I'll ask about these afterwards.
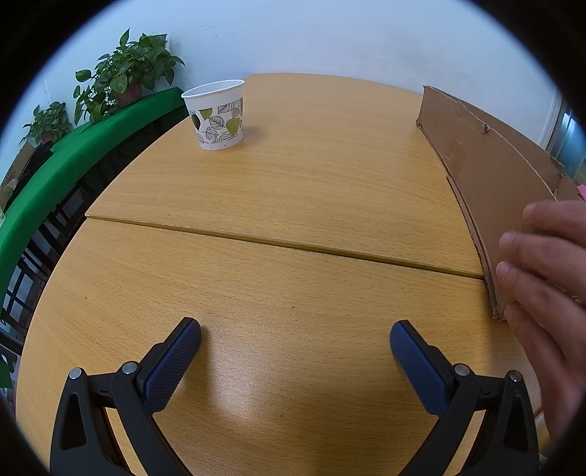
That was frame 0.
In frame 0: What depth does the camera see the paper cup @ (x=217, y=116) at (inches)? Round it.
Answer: roughly 7 in
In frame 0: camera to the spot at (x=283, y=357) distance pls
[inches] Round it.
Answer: roughly 4 in
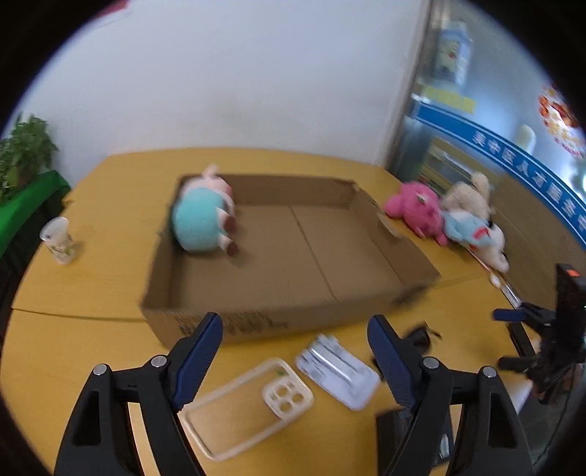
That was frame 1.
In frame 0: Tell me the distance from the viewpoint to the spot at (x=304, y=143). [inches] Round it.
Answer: roughly 9 in
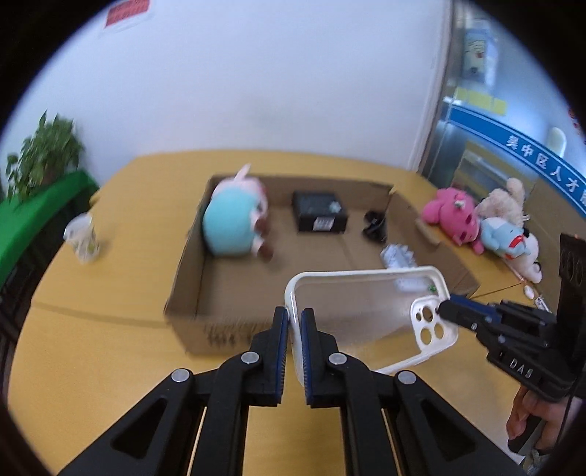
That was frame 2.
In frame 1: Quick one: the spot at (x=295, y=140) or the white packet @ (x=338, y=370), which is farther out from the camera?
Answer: the spot at (x=295, y=140)
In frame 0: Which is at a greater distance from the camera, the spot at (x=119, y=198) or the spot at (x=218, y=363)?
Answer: the spot at (x=119, y=198)
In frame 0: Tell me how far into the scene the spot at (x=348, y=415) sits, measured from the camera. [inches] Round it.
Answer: roughly 3 in
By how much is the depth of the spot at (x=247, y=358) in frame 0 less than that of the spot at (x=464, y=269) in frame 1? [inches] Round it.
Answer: 17 in
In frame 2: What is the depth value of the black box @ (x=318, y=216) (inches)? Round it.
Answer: roughly 16 in
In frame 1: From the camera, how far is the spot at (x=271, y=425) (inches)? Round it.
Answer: roughly 8 in
